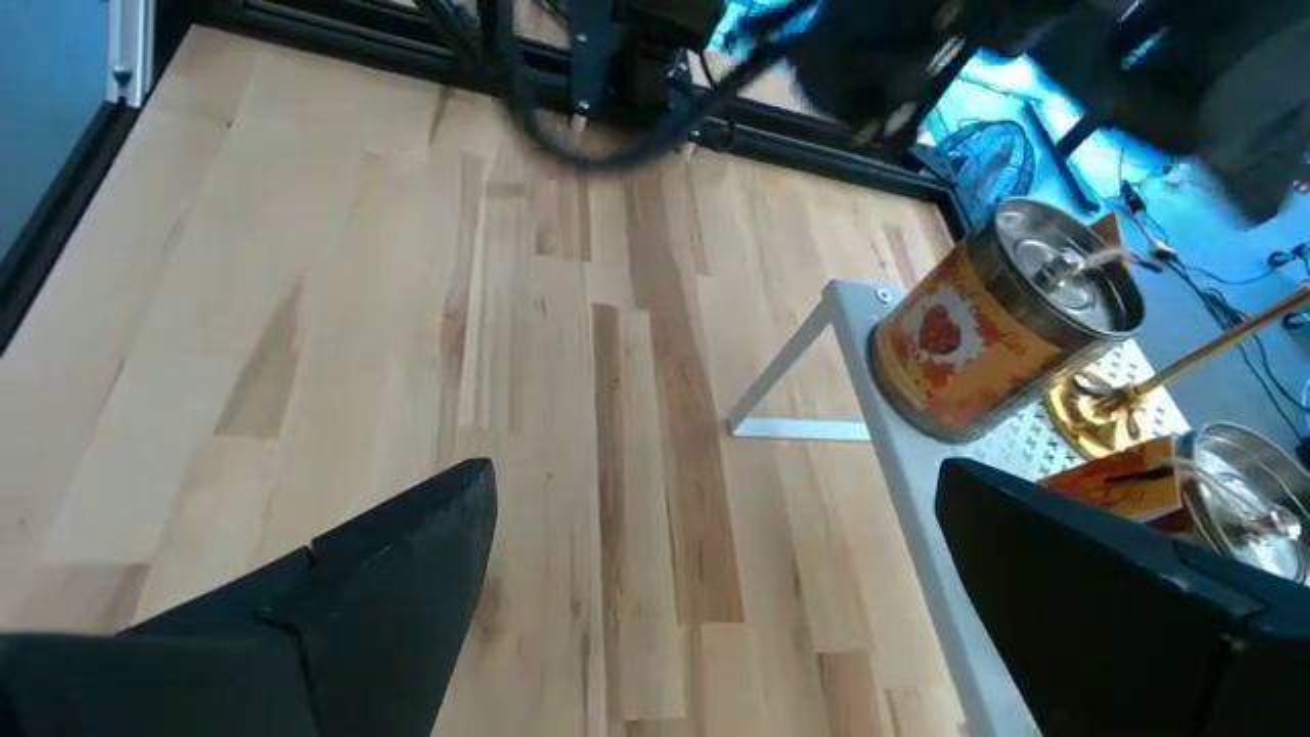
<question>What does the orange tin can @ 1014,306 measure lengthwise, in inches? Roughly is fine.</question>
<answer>4 in</answer>
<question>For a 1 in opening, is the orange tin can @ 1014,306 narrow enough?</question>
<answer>No</answer>
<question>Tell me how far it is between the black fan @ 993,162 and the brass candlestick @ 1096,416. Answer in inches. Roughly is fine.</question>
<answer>61 in</answer>
